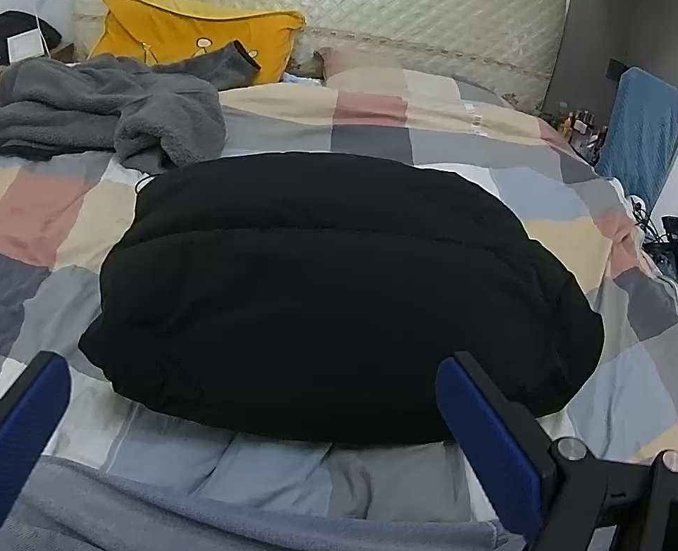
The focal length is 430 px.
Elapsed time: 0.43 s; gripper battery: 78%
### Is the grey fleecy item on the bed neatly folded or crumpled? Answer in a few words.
Crumpled in a heap

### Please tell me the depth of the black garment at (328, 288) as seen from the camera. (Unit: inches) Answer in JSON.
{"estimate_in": 13.8}

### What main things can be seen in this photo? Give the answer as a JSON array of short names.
["black padded bundle", "grey fleecy item", "yellow cushion", "checked bedding", "quilted headboard", "blue and black gripper fingers"]

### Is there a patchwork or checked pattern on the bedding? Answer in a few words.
Yes, there is.

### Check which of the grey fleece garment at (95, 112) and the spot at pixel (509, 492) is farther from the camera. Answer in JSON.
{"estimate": "grey fleece garment at (95, 112)"}

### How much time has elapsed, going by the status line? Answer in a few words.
0.43 s

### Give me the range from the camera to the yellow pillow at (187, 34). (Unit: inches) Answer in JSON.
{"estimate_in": 41.9}

